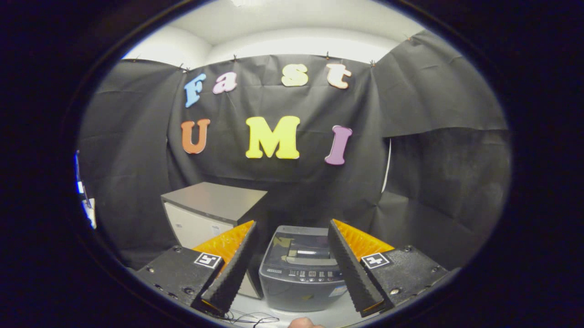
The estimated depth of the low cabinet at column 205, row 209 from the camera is 35.7 centimetres.
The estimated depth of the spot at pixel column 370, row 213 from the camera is 85.4 centimetres.
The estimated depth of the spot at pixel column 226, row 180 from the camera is 92.2 centimetres.
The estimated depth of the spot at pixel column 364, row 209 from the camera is 87.1 centimetres.
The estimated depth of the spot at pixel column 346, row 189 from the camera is 90.6 centimetres.
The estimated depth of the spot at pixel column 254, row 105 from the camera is 82.9 centimetres.
